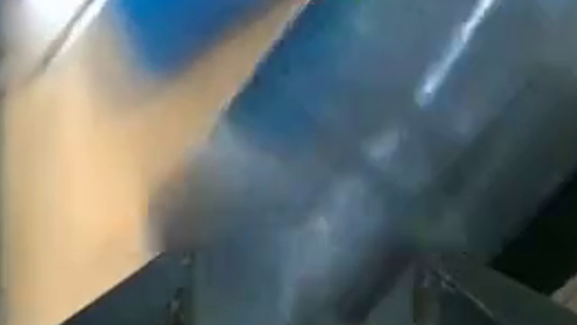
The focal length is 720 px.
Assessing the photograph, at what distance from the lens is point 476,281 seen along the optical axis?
95mm

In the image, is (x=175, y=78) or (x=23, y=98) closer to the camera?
(x=175, y=78)

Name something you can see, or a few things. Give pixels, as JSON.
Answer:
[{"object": "dark case", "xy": [509, 67]}]

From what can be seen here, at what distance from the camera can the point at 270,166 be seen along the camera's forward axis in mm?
234

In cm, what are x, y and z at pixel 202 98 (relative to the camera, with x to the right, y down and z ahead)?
(-3.8, -2.7, 30.4)

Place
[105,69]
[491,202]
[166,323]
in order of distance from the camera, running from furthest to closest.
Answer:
[105,69] > [491,202] > [166,323]

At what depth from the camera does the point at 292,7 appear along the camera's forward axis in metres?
0.296

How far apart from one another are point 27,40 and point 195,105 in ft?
0.554

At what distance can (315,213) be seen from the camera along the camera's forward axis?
8.56 inches

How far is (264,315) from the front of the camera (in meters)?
0.217

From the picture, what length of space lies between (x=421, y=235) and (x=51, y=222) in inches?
7.75

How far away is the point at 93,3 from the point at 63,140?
0.088 metres

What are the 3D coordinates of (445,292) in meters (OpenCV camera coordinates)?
(0.020, 0.017, 0.095)

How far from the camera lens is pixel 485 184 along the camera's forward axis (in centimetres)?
19.6

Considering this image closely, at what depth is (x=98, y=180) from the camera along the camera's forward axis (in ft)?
1.057

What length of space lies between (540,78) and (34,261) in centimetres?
23.5

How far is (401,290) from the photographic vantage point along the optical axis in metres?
0.199

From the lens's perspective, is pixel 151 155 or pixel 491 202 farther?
pixel 151 155
